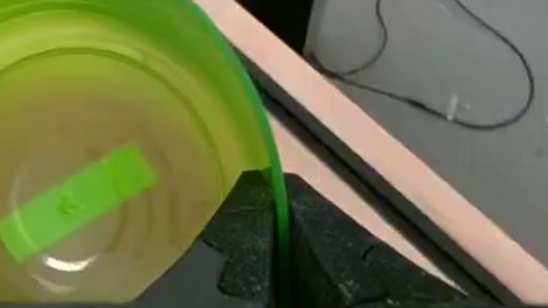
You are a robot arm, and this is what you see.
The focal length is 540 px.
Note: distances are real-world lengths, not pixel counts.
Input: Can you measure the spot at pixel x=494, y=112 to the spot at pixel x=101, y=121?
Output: 1.129 m or so.
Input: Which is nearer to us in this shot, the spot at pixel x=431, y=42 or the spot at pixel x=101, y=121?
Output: The spot at pixel x=101, y=121.
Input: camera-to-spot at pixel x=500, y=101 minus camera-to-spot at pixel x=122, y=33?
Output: The gap is 1.029 m.
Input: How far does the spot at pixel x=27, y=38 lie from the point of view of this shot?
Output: Looks like 0.131 m.
